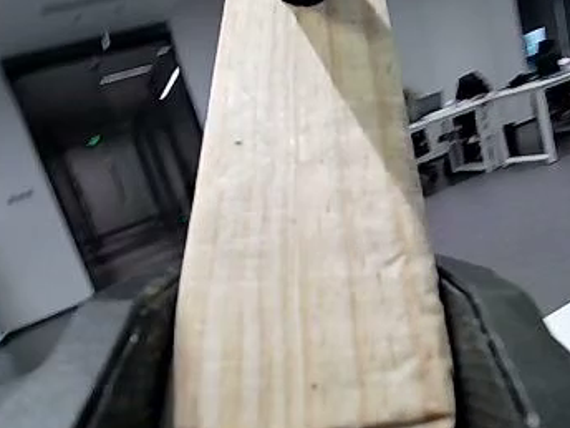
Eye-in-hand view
Q1. please estimate depth for the point at column 302, row 95
A1. 10.3 cm.

Q2. Find the depth of the point at column 416, row 365.
A2. 7.0 cm.

Q3. How far would I have to move to get from the point at column 120, row 296 to the point at column 416, row 365 in a straight line?
A3. 4.6 cm.

Q4. The point at column 113, row 425 is how far from the camera?
A4. 6.2 cm.

Q5. Give me the range from the camera to the point at column 441, row 301.
A5. 7.9 cm.

Q6. If I drew a straight line from the point at column 332, row 413 to the point at column 302, row 95, how long would it be?
A6. 6.3 cm.

Q7. Calculate the distance from the point at column 481, row 402 to the point at column 441, row 301.
A7. 1.9 cm.

